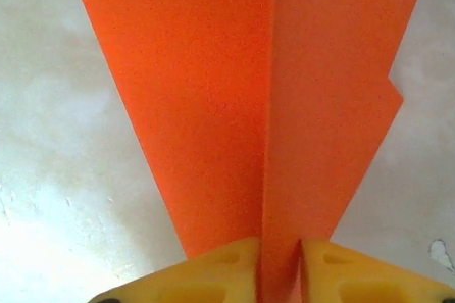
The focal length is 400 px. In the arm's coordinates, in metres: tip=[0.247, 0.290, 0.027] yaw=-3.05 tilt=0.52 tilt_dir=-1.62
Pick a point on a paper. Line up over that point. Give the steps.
Paper: pixel (261, 10)
Spot straight below the gripper: (283, 258)
Error right in the image ≈ -0.004 m
Error up in the image ≈ 0.064 m
Image right, in the arm's axes = (cos(yaw), sin(yaw)) = (cos(-3.05), sin(-3.05)) = (-0.996, -0.091)
Image up, in the arm's axes = (-sin(yaw), cos(yaw)) = (0.091, -0.996)
Move = error right × image right + error up × image up = -0.004 × (-0.996, -0.091) + 0.064 × (0.091, -0.996) = (0.010, -0.063) m
Target = tip + move = (0.247, 0.290) + (0.010, -0.063) = (0.257, 0.227) m
Distance to move = √(0.010² + (-0.063)²) = 0.064 m
Lined up already (within 0.02 m)? 0.064 ≥ 0.02, so no
